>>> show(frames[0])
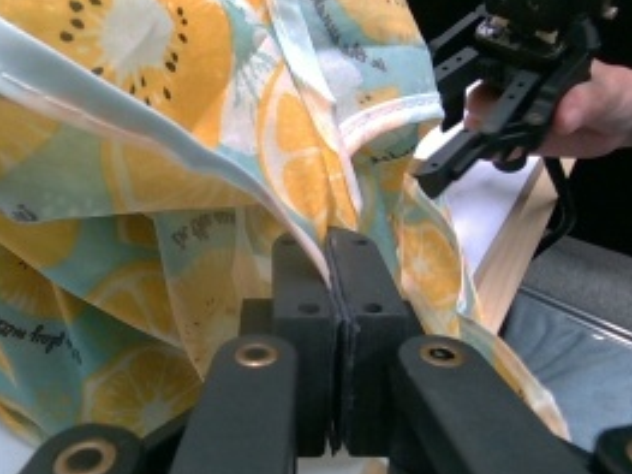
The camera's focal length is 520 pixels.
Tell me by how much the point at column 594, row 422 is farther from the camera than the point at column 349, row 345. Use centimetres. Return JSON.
{"estimate_cm": 28.2}

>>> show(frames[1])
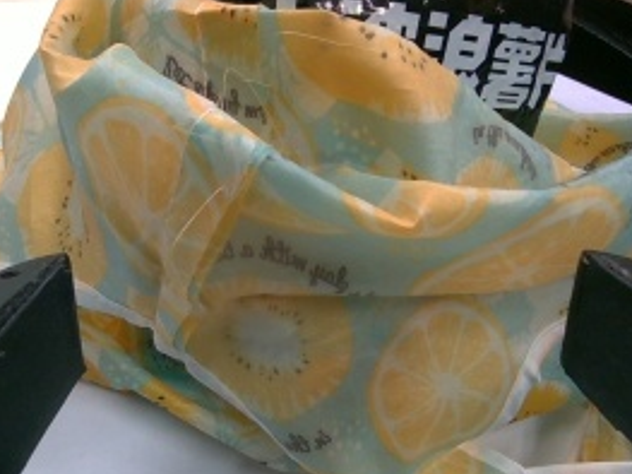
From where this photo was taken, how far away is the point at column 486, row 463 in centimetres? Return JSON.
{"estimate_cm": 15.6}

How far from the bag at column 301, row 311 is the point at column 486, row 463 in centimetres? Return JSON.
{"estimate_cm": 7.8}

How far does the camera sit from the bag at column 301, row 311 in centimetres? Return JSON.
{"estimate_cm": 12.6}

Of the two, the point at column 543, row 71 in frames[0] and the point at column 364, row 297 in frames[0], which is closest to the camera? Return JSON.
{"estimate": "point at column 364, row 297 in frames[0]"}

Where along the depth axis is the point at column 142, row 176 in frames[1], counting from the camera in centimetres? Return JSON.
{"estimate_cm": 11.2}

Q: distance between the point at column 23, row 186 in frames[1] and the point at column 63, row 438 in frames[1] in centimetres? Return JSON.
{"estimate_cm": 8.1}

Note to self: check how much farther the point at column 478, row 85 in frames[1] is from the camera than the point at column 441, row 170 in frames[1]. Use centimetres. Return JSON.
{"estimate_cm": 2.9}

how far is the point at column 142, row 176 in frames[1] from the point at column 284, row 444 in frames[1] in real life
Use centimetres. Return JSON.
{"estimate_cm": 7.7}

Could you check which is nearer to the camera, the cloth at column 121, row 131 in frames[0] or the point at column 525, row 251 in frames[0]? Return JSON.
{"estimate": "cloth at column 121, row 131 in frames[0]"}

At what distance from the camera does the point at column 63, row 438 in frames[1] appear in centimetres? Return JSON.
{"estimate_cm": 15.7}

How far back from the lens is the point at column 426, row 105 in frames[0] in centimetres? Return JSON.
{"estimate_cm": 16.6}

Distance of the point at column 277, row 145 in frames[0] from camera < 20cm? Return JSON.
{"estimate": true}

